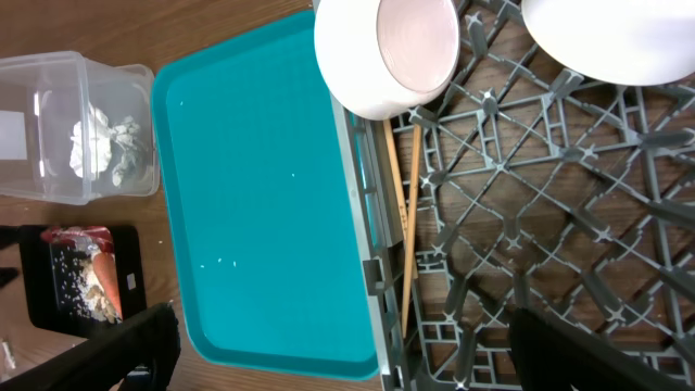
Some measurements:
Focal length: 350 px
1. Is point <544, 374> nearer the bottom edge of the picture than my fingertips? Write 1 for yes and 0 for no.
1
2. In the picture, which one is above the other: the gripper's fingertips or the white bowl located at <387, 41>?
the white bowl located at <387, 41>
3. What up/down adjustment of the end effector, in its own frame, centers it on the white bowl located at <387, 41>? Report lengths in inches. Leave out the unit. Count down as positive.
-2.6
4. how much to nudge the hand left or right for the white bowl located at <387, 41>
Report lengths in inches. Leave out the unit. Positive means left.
-1.1
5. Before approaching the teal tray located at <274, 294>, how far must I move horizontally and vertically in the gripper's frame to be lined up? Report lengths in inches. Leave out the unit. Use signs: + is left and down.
(3.5, 9.0)
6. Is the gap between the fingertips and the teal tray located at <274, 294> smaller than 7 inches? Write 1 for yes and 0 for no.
0
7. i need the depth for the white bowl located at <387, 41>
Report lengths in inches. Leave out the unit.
9.2
